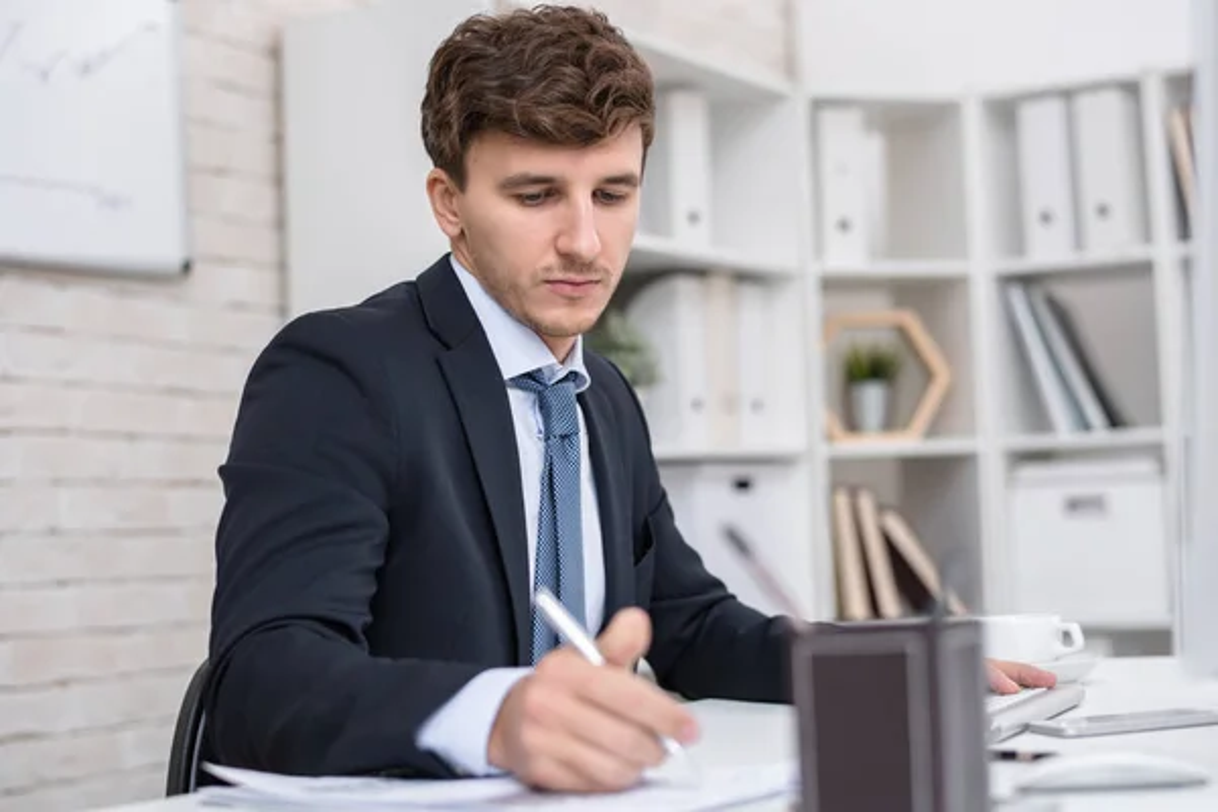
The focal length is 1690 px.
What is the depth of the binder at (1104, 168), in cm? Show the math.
Edge pixels: (1102, 88), (1115, 249)
Physical size ≈ 32.7 cm
Size in the image = √((1115 - 1102)² + (249 - 88)²) = 162 px
Distance = focal length · physical size / size in the image = 1690 · 32.7 / 162 = 341.1 cm
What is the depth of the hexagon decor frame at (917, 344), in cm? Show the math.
Edge pixels: (887, 308), (887, 439)
Physical size ≈ 27.7 cm
Size in the image = 439 - 308 = 131 px
Distance = focal length · physical size / size in the image = 1690 · 27.7 / 131 = 357.4 cm
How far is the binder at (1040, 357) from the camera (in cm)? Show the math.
Edge pixels: (1006, 283), (1071, 433)
Physical size ≈ 33.7 cm
Size in the image = √((1071 - 1006)² + (433 - 283)²) = 163 px
Distance = focal length · physical size / size in the image = 1690 · 33.7 / 163 = 349.4 cm
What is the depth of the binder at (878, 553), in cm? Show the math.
Edge pixels: (861, 488), (891, 618)
Physical size ≈ 27.7 cm
Size in the image = √((891 - 861)² + (618 - 488)²) = 133 px
Distance = focal length · physical size / size in the image = 1690 · 27.7 / 133 = 352.0 cm
